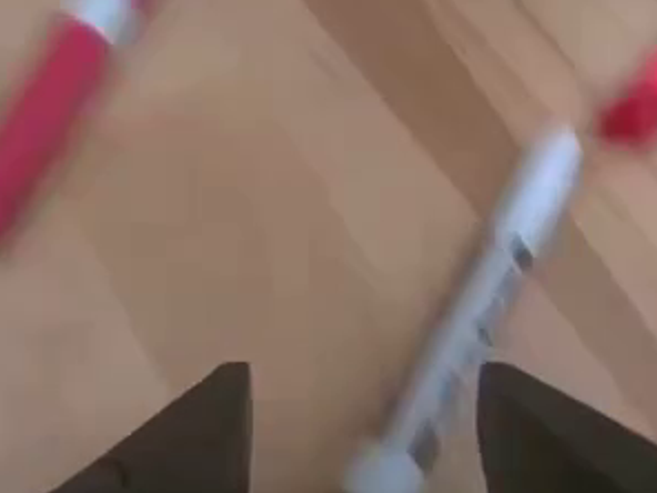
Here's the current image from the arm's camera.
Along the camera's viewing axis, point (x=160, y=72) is 0.15 m out.
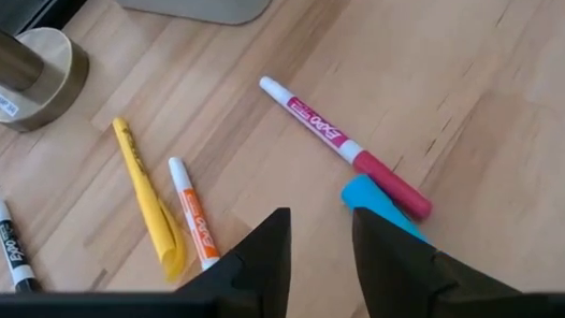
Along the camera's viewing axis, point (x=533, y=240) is 0.16 m out.
